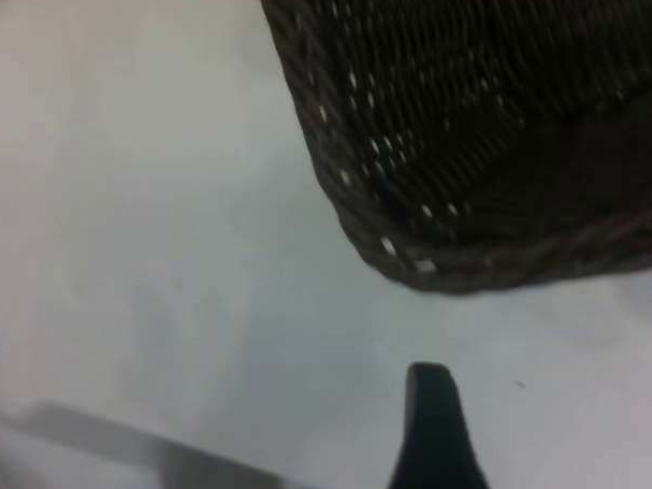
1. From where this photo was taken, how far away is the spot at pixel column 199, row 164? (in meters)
approximately 0.337 meters
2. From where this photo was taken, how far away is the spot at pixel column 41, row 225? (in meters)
approximately 0.408 meters
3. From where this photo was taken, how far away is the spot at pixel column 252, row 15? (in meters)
approximately 0.301 meters
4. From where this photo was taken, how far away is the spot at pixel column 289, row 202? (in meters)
approximately 0.316 meters
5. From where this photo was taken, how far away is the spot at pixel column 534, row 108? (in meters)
approximately 0.245 meters
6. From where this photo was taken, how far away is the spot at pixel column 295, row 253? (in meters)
approximately 0.321 meters
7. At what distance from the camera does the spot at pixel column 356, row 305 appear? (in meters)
approximately 0.312 meters
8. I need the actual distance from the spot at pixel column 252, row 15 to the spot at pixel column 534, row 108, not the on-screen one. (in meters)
approximately 0.135 meters
